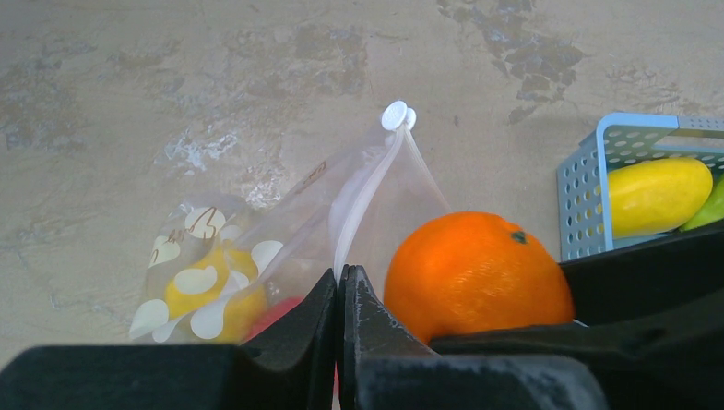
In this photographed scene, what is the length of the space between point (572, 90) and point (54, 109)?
0.508m

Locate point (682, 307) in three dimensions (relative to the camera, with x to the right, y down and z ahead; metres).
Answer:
(0.067, 0.022, 0.081)

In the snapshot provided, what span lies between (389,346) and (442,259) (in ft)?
0.235

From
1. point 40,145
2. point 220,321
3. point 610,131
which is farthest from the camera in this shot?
point 40,145

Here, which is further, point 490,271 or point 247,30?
point 247,30

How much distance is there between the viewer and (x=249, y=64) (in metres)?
0.395

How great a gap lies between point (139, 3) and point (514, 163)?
1.357 feet

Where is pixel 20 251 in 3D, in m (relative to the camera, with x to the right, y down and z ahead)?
(-0.298, 0.041, 0.347)

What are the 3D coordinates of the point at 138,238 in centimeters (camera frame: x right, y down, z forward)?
(-19.8, 3.0, 35.2)

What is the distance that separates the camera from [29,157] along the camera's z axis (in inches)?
14.46

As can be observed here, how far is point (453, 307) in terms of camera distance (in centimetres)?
13.5

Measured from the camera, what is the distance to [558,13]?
419 mm

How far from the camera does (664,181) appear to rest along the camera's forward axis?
315 millimetres

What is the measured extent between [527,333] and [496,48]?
1.199 ft

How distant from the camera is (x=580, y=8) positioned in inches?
16.56

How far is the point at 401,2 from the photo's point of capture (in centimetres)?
41.7

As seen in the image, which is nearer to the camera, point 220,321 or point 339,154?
point 220,321

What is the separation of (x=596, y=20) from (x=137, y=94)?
1.570 feet

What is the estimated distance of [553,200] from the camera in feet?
1.210

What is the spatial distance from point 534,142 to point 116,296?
40.5 cm

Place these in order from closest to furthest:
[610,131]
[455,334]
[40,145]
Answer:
[455,334] < [610,131] < [40,145]

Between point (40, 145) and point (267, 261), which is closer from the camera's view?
point (267, 261)

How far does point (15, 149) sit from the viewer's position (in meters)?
0.369
